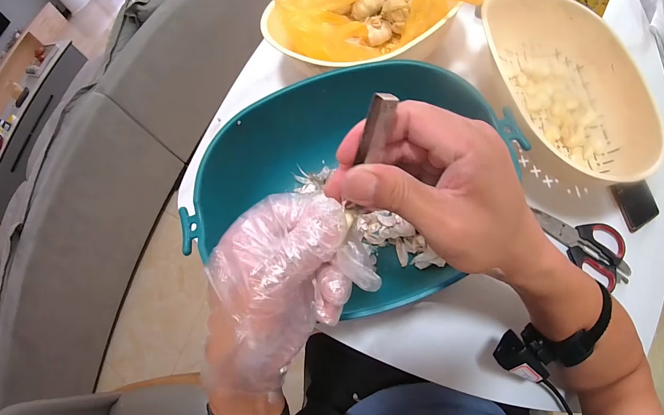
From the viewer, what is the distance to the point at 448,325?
1.075 feet

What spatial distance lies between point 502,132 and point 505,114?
26mm

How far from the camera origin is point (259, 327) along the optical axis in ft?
0.590

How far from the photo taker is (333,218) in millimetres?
187

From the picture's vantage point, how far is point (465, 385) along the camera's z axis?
307 mm

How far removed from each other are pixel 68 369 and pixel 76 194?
0.774 metres

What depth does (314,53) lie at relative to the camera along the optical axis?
0.371 metres

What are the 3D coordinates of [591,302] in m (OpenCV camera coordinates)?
(0.199, 0.071, 0.188)

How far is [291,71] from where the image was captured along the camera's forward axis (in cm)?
49.3

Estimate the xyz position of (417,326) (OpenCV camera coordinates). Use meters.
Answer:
(0.093, 0.129, 0.336)

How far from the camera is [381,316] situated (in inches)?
13.85

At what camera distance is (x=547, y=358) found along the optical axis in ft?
0.741

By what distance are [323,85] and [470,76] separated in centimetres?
23.9

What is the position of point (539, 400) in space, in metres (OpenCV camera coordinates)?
(0.240, 0.220, 0.276)

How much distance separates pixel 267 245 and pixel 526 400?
33.8 cm

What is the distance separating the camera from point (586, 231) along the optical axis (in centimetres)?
32.3

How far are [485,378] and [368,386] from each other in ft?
0.839
